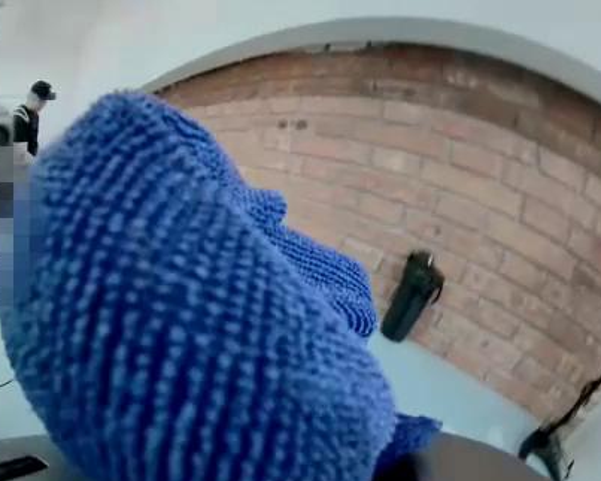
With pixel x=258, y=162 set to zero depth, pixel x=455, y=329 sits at -29.0 centimetres.
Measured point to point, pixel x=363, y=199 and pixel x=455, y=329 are 40.1 centimetres apart.
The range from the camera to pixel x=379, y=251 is 58.7 centimetres.
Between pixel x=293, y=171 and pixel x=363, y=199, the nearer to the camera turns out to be pixel x=363, y=199.
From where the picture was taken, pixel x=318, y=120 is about 64.3 centimetres away.
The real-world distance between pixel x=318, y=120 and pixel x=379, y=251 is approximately 40.7 centimetres.
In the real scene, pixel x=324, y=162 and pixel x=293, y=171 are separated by 10.9 centimetres, point to point.
